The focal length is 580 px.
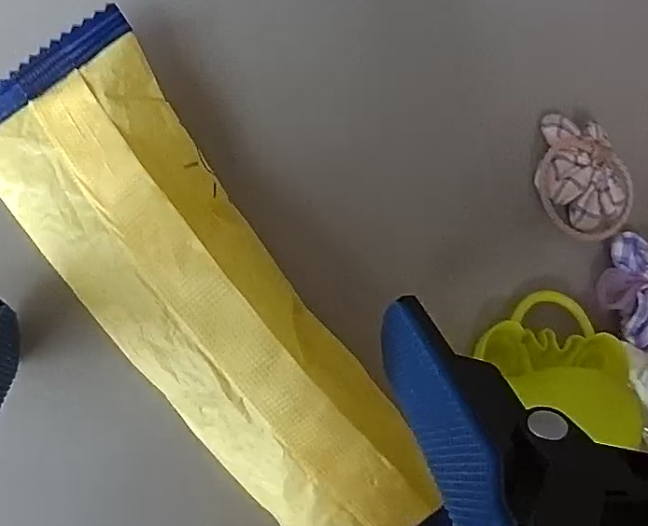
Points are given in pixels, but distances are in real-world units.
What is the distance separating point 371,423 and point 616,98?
0.534 ft

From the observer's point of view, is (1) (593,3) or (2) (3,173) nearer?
(2) (3,173)

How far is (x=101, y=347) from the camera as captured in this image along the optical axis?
11.8cm

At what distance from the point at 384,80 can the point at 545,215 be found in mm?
66

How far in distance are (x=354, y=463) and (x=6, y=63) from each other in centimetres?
11.9

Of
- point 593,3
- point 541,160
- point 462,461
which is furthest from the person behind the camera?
point 593,3

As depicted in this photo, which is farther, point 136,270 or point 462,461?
point 136,270

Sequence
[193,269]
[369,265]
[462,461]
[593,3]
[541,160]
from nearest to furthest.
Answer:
[462,461]
[193,269]
[369,265]
[541,160]
[593,3]

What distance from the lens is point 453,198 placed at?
15.8 centimetres

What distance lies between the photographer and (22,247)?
0.373ft

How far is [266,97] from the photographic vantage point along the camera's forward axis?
14.1 cm

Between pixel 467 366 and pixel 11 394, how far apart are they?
92 mm

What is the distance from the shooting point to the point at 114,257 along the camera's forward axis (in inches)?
4.21

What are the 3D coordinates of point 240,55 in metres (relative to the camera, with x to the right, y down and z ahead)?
(-0.021, -0.053, 0.140)

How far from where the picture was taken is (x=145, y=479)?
0.117 m

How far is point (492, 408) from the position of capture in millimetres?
87

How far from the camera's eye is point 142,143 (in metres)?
0.110

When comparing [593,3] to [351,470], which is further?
[593,3]

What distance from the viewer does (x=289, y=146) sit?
5.57 inches

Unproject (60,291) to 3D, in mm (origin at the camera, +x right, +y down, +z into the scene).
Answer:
(-56, 7, 116)

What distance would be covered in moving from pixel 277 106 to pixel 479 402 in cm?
9.0

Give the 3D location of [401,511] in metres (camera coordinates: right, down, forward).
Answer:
(0.018, 0.053, 0.115)

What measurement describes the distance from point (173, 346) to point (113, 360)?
0.80 inches
